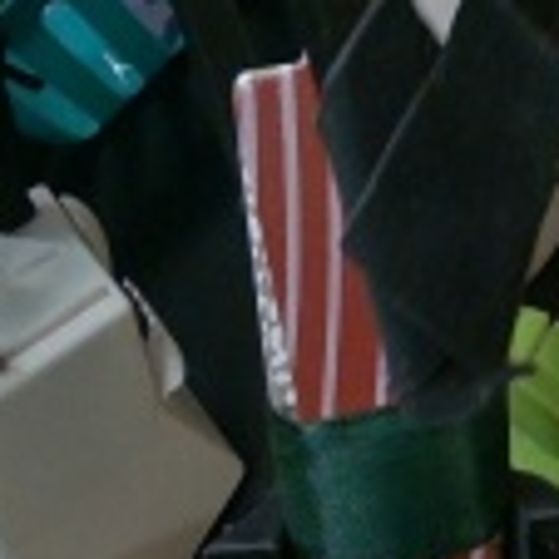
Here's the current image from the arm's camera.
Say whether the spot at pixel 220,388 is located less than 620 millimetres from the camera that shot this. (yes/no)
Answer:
Yes.
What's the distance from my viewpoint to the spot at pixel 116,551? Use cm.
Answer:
Roughly 30.5 centimetres.
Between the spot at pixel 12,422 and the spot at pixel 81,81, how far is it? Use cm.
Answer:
Roughly 21.8 centimetres.
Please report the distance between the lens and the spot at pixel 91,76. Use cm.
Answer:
Roughly 44.4 centimetres.
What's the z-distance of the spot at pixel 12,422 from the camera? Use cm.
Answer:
Roughly 26.1 centimetres.
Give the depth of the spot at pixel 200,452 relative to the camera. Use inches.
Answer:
Roughly 12.6 inches.
